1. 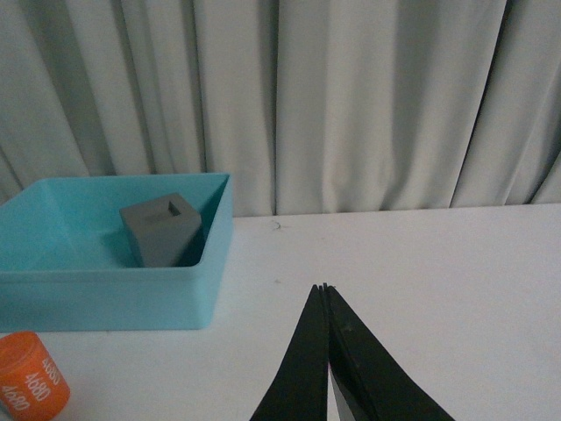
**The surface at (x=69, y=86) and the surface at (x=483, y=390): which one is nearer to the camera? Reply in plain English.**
In this photo, of the surface at (x=69, y=86) and the surface at (x=483, y=390), the one closer to the camera is the surface at (x=483, y=390).

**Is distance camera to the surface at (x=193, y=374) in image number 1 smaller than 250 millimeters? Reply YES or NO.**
NO

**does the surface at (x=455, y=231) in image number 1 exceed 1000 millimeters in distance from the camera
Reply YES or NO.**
NO

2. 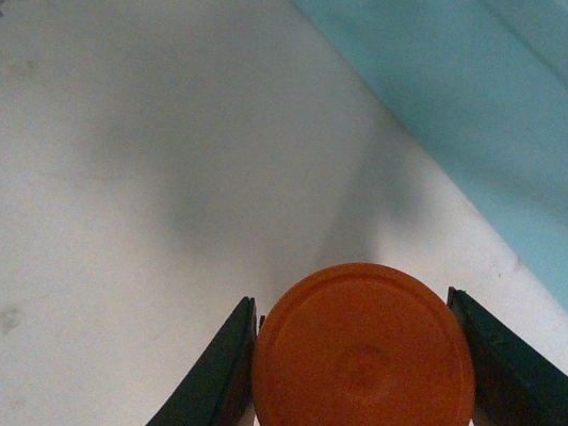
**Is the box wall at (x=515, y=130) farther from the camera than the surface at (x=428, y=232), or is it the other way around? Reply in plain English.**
Of the box wall at (x=515, y=130) and the surface at (x=428, y=232), the one sitting further away is the surface at (x=428, y=232).

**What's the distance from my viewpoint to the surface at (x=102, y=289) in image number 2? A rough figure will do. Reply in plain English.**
The camera depth at the surface at (x=102, y=289) in image number 2 is 169 millimeters.

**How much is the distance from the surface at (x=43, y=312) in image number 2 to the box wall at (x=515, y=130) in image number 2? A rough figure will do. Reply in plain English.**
The distance separating the surface at (x=43, y=312) in image number 2 and the box wall at (x=515, y=130) in image number 2 is roughly 178 millimeters.

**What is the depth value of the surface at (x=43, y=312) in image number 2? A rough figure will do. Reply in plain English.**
The surface at (x=43, y=312) in image number 2 has a depth from the camera of 167 millimeters.

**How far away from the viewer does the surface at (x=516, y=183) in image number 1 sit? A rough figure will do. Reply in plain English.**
As far as I can tell, the surface at (x=516, y=183) in image number 1 is 619 millimeters from the camera.

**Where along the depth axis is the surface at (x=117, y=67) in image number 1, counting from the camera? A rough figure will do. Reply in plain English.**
From where the picture was taken, the surface at (x=117, y=67) in image number 1 is about 474 millimeters away.

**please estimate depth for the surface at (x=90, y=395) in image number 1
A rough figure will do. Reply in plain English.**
The surface at (x=90, y=395) in image number 1 appears at a camera distance of 351 millimeters.

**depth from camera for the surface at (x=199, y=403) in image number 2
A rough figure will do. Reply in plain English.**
The surface at (x=199, y=403) in image number 2 sits 69 millimeters from the camera.

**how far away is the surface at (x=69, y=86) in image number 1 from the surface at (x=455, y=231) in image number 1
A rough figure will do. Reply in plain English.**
The actual distance between the surface at (x=455, y=231) in image number 1 and the surface at (x=69, y=86) in image number 1 is close to 641 millimeters.

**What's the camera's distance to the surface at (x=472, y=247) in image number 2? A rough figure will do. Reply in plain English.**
The distance from the camera to the surface at (x=472, y=247) in image number 2 is 173 millimeters.

